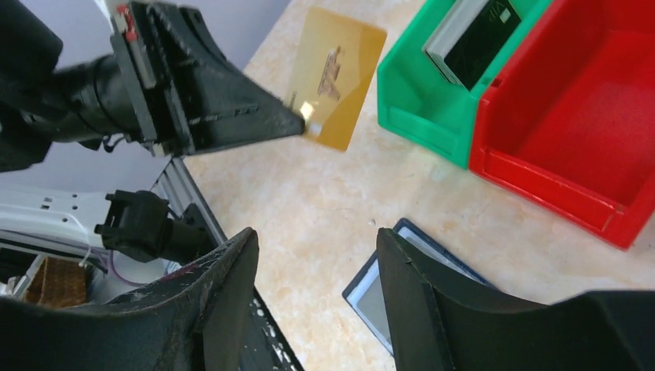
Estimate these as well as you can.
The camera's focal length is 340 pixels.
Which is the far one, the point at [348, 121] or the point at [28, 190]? Farther: the point at [28, 190]
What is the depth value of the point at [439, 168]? That's 339 millimeters.
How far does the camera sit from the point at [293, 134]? 237 millimeters from the camera.
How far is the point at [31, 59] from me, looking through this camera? Around 214 millimeters.
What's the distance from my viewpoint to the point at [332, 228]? The depth is 397 millimeters.
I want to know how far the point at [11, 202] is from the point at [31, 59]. Looks like 291 millimeters.
